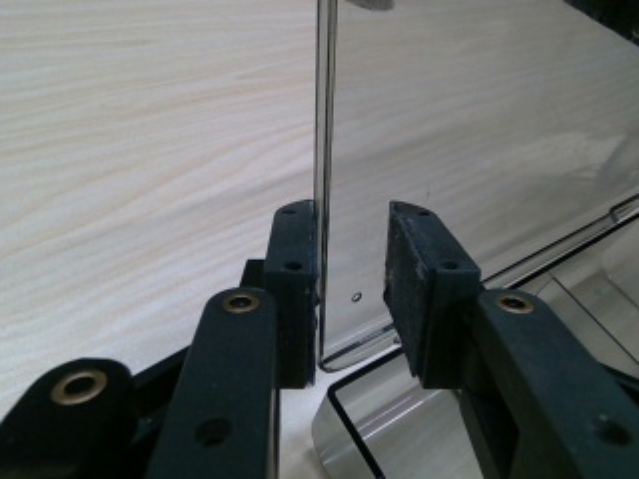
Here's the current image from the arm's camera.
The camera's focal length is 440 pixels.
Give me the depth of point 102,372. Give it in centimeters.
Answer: 6.3 cm
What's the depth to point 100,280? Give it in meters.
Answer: 0.175 m
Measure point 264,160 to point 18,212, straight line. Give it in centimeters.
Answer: 11.5 cm
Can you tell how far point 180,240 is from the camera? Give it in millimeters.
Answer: 193 mm
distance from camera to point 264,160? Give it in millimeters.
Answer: 235 mm
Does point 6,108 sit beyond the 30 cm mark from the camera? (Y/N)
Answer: N
